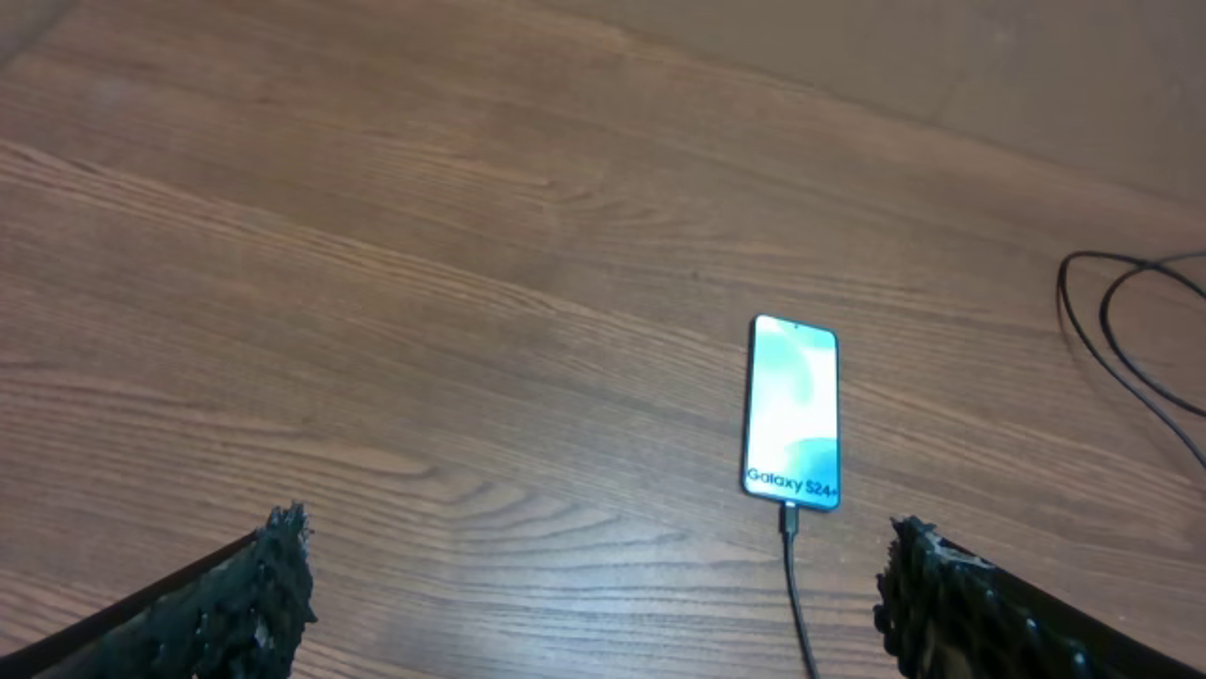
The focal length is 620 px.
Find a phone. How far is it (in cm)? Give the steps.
Location: (794, 436)
Endpoints: (747, 411), (838, 414)
Size in the image = √((838 - 747)² + (414 - 411)²) = 91 px
True size ≈ 7.5 cm
Depth = focal length × true size / size in the image = 620 × 7.5 / 91 = 51.1 cm
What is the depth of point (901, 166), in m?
0.67
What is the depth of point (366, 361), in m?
0.45
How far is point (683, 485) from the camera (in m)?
0.45
